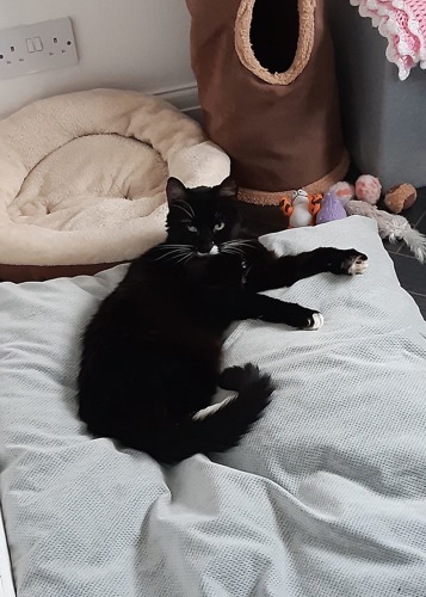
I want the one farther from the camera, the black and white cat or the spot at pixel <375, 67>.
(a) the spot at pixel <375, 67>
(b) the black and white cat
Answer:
a
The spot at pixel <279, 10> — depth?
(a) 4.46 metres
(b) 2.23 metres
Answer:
b
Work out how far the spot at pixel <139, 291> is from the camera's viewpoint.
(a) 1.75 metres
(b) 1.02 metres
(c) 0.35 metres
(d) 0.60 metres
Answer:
a
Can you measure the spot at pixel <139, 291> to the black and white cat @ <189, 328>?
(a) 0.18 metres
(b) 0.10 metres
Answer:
b
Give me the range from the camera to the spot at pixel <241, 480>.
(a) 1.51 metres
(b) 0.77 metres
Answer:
a
